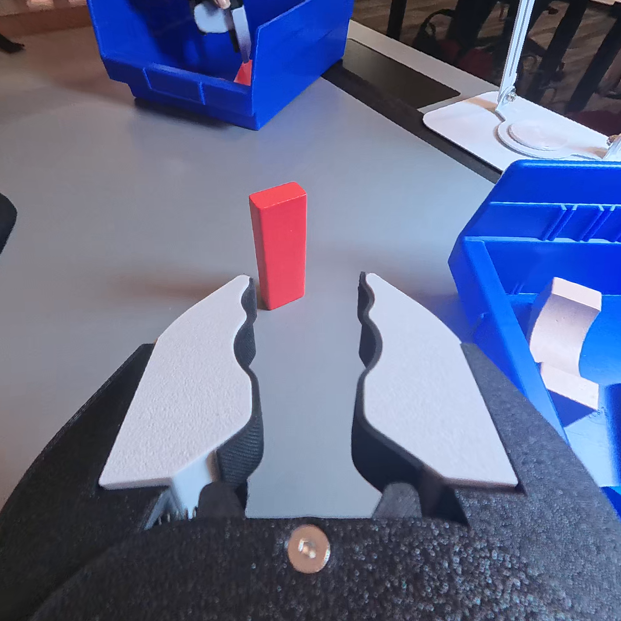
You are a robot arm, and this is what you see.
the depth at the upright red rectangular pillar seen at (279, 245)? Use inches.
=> 8.3in
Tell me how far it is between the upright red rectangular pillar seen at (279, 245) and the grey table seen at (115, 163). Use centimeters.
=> 26.4cm
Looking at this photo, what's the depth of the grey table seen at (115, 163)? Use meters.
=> 0.362m
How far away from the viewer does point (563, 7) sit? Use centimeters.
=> 255.9cm
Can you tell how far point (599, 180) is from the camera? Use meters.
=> 0.203m
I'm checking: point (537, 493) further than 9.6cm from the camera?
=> no
